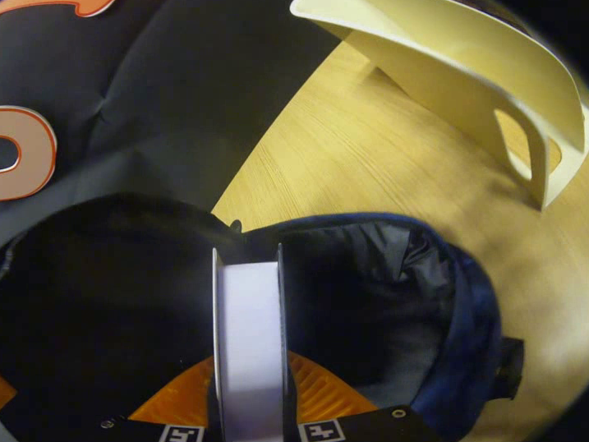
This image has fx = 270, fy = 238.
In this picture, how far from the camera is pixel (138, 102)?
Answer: about 0.326 metres
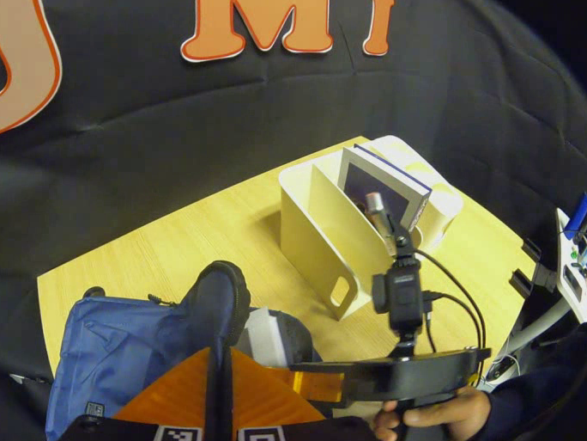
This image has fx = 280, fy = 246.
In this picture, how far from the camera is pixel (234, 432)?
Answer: about 0.063 metres
